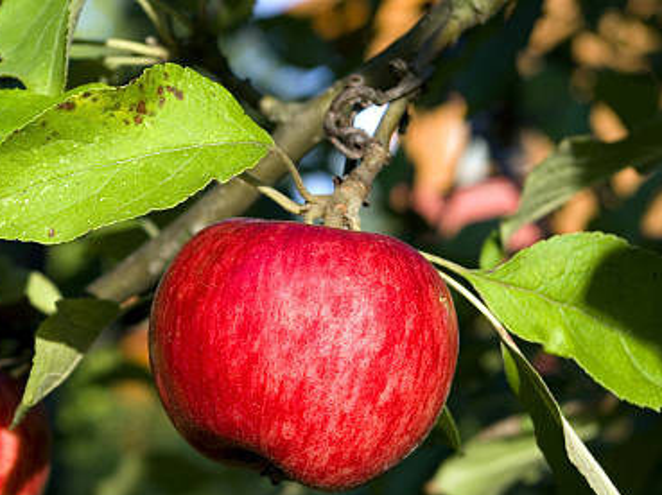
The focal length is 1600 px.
Planning a pinch grasp on the ripe red apple at pixel (304, 348): how wide is it? Reply in plain English.
About 7.4 centimeters across.

Distance of the sunlit leaf at pixel (115, 155) relative to the ripe red apple at pixel (304, 348)? Reply in plain English.
Roughly 6.4 centimeters.

